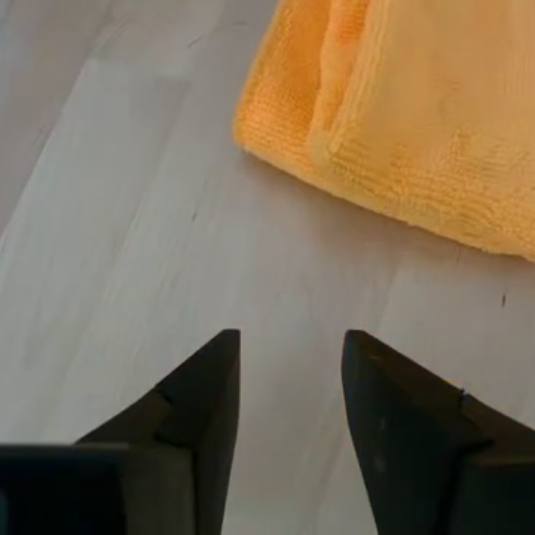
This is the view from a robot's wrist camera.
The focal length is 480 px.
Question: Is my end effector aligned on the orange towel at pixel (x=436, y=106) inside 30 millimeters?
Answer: No

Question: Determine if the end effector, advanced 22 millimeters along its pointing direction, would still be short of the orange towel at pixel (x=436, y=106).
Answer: Yes

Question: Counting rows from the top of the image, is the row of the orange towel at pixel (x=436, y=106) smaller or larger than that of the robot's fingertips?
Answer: Smaller

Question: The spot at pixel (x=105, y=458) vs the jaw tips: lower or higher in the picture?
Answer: Lower

